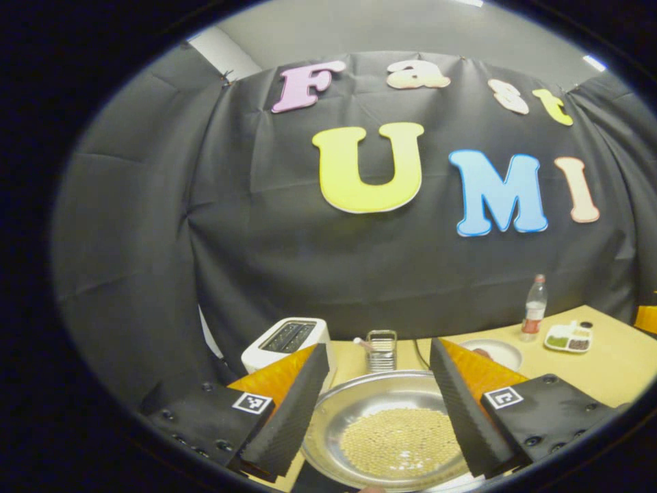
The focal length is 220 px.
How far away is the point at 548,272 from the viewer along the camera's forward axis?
45.5 cm

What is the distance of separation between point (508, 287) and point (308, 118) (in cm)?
94.4

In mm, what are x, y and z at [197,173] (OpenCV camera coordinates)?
(-571, -339, 754)

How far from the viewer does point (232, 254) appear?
0.718m

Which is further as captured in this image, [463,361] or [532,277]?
[532,277]

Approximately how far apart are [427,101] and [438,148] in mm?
232

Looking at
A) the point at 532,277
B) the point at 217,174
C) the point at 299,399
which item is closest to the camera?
the point at 299,399

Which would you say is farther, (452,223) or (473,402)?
(452,223)

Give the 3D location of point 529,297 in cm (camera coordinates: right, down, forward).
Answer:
(54.8, 16.5, 39.9)

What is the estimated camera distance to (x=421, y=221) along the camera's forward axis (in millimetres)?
576

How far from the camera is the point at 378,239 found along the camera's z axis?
0.608 meters

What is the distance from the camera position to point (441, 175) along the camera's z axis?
0.556m

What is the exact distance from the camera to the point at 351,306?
641 mm

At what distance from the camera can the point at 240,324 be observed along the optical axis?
0.730 metres

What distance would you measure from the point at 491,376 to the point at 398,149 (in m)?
0.677

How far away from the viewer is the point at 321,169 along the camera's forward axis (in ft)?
2.103

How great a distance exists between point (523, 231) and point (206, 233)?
3.644 ft
